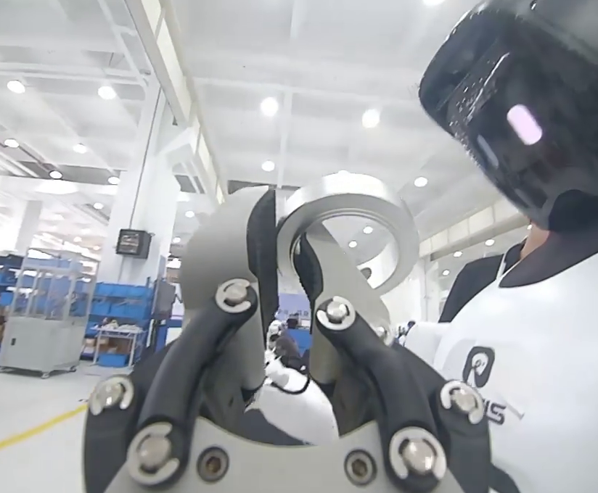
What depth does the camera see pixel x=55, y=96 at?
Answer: 554 cm
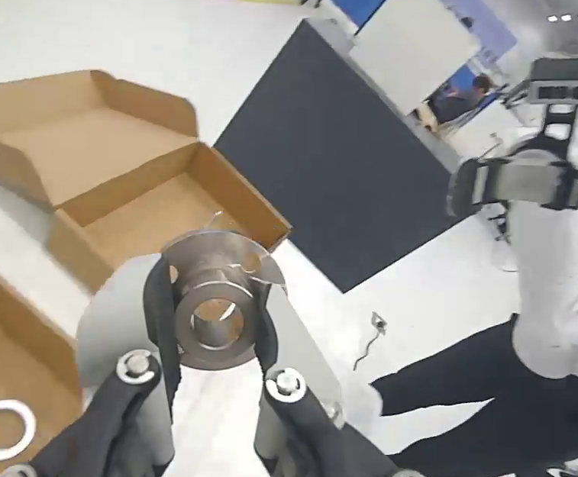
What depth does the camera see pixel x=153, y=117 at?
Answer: 62 cm
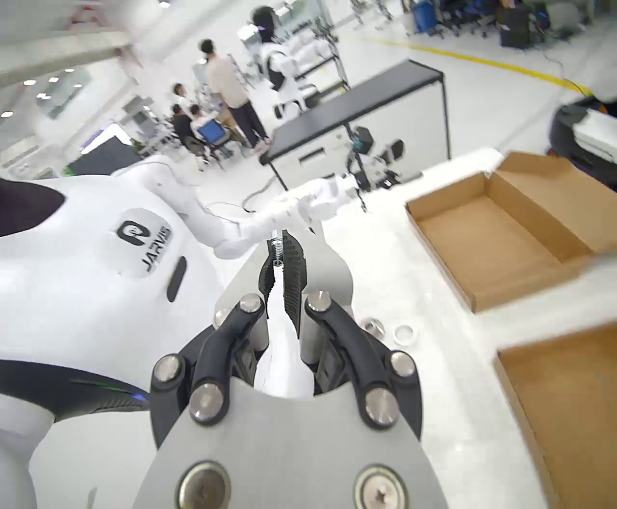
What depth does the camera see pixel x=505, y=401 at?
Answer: 34 cm
